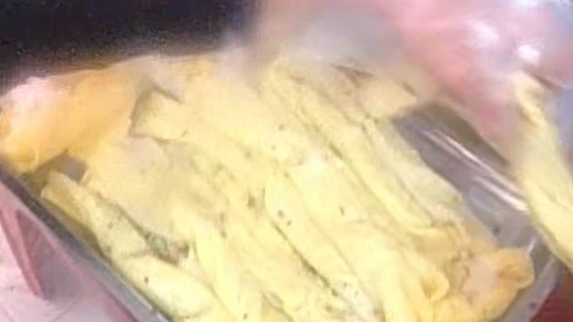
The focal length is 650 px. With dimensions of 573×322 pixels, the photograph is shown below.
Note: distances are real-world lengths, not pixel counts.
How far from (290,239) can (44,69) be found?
19.6 centimetres

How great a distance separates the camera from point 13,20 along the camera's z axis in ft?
1.101

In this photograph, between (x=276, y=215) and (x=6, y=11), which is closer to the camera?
(x=6, y=11)

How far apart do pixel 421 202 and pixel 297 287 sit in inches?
4.52

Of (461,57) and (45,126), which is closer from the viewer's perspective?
(461,57)

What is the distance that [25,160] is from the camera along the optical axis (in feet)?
1.371

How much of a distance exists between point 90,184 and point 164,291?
0.094 m

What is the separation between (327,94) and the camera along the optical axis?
50.4 centimetres

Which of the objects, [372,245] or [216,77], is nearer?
[372,245]

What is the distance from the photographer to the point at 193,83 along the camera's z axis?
49.2 cm

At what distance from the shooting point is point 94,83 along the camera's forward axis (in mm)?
468

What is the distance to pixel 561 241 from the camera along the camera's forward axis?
14.38 inches

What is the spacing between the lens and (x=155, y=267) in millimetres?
402

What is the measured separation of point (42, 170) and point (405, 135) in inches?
10.36

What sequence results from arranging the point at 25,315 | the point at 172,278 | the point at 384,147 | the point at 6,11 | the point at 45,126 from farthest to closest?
the point at 25,315, the point at 384,147, the point at 45,126, the point at 172,278, the point at 6,11

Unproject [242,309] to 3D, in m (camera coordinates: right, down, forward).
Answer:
(-0.027, 0.092, 0.397)

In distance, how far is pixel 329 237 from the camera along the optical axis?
42.9cm

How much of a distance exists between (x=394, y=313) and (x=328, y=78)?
186 millimetres

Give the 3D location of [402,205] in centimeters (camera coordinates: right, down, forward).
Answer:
(7.8, 3.2, 47.9)

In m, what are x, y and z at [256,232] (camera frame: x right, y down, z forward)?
(-0.020, 0.048, 0.436)

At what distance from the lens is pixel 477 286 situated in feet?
1.439

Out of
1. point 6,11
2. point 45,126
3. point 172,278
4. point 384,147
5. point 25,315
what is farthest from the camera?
point 25,315

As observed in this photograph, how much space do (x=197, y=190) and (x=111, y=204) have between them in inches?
2.33
